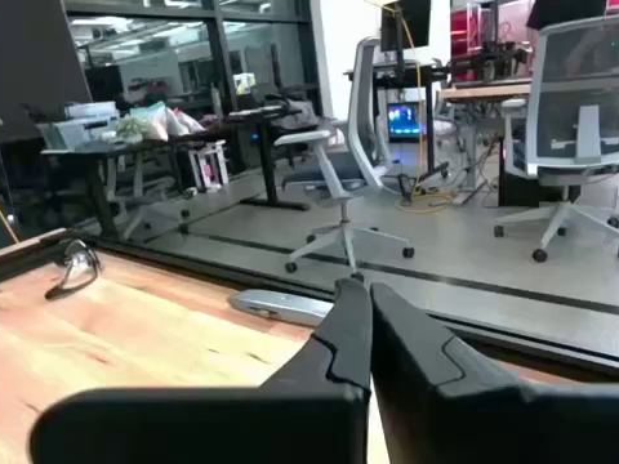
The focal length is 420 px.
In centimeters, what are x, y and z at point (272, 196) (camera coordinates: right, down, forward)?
(-27.4, -27.0, 321.8)

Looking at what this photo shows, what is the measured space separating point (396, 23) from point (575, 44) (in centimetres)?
124.3

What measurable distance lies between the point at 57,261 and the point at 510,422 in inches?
31.48

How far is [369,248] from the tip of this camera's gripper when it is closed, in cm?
232.5

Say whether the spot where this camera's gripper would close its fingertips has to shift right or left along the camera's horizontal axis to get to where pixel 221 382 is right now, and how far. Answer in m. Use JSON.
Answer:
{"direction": "left", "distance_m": 0.093}

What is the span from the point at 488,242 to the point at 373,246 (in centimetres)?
63.5

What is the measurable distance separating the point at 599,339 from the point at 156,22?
12.489 feet

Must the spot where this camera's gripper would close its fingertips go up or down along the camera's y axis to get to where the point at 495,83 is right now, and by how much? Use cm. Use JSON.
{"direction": "up", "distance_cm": 96.5}

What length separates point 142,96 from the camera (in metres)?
3.519

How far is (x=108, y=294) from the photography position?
56.4 cm

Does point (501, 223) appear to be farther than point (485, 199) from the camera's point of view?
No

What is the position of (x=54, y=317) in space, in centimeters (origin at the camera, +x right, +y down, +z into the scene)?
(-31.0, 10.5, 52.4)

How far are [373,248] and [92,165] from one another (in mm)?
1548

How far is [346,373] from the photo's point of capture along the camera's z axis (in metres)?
0.061

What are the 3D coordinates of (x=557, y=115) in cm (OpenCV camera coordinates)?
(98.7, -46.3, 159.8)

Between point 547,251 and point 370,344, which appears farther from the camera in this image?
point 547,251

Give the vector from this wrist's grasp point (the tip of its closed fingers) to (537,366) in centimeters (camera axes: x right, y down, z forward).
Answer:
(16.5, 8.9, 21.3)

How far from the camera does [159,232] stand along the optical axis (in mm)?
3076

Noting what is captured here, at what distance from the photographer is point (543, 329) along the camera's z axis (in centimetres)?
150.0

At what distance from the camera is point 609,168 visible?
1520mm

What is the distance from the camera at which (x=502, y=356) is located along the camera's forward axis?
0.337 m

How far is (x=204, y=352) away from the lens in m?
0.411

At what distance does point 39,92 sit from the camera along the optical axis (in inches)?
86.69

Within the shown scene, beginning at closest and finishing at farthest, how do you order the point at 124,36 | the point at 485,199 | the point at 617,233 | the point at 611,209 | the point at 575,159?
the point at 575,159
the point at 617,233
the point at 611,209
the point at 485,199
the point at 124,36

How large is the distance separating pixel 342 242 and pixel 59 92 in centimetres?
171.0

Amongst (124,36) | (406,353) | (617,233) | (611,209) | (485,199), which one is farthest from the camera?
(124,36)

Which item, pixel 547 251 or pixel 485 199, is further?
pixel 485 199
